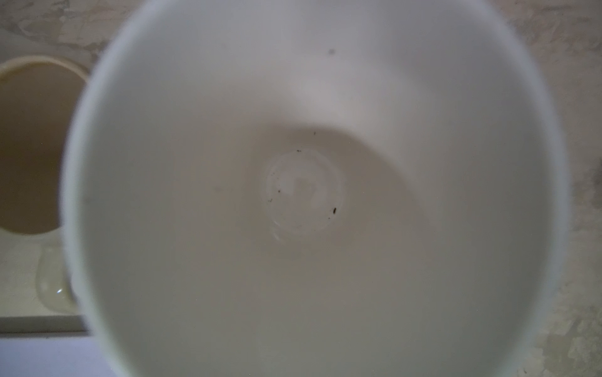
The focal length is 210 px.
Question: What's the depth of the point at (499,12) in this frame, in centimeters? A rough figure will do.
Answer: It's about 18 centimeters away.

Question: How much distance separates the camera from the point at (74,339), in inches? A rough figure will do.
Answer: Its depth is about 8 inches.

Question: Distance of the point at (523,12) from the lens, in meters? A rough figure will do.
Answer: 0.18 meters from the camera.

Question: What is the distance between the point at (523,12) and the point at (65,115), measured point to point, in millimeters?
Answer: Approximately 356 millimeters.

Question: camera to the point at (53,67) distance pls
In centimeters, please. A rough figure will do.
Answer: 10 centimeters or so.

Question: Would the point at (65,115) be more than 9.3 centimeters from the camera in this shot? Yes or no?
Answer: Yes

